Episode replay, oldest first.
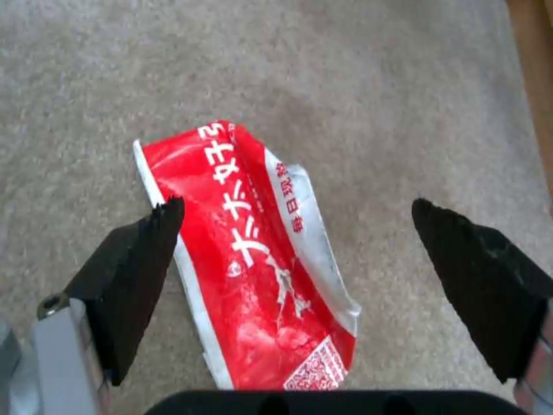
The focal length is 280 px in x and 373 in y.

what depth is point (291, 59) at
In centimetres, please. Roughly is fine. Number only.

27

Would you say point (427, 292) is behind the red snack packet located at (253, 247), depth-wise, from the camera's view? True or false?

true

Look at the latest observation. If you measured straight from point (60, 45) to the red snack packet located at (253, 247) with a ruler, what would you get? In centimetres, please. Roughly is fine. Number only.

15

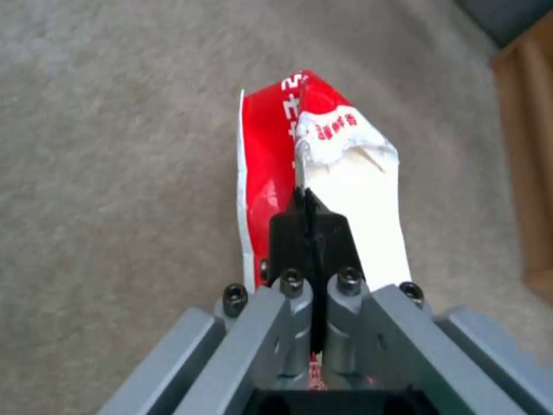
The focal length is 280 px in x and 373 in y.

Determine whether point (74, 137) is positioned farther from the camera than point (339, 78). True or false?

false

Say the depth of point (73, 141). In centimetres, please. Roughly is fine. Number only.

21

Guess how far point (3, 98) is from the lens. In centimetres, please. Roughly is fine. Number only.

19

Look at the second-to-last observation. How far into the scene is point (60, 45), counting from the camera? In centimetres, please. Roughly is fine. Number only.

17

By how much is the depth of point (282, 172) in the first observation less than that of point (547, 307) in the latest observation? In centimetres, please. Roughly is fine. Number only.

31

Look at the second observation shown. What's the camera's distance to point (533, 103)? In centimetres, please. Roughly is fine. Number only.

53

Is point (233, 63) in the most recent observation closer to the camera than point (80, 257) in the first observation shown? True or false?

false

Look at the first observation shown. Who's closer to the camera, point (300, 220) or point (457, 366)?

point (300, 220)

